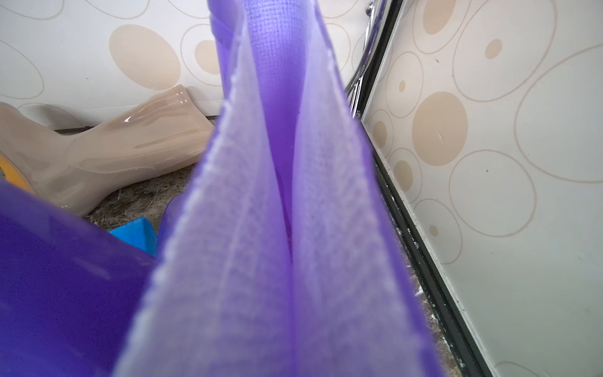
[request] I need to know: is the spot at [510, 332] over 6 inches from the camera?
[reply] yes
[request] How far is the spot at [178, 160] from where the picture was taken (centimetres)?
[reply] 34.3 centimetres
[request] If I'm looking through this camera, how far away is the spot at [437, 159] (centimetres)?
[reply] 33.5 centimetres
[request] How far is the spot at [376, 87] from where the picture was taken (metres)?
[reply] 0.471 metres
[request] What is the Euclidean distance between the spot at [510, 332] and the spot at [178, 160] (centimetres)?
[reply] 51.2 centimetres
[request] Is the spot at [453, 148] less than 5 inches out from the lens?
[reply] no
